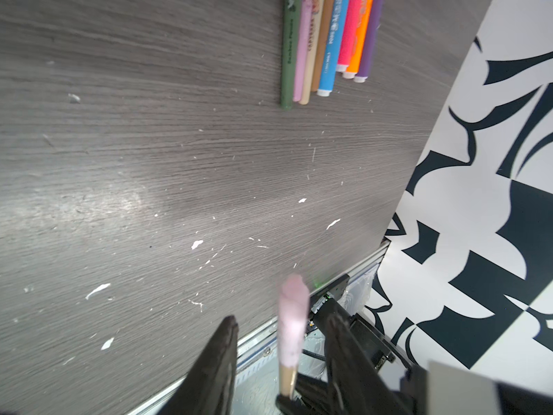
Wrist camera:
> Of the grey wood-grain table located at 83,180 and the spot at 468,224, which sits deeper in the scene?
The spot at 468,224
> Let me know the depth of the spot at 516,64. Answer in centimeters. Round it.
Approximately 42 centimeters
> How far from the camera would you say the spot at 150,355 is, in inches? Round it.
Approximately 10 inches
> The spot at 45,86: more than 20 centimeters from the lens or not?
No
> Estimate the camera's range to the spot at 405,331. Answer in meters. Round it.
Approximately 0.68 meters
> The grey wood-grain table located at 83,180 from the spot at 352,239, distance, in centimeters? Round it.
Approximately 44 centimeters
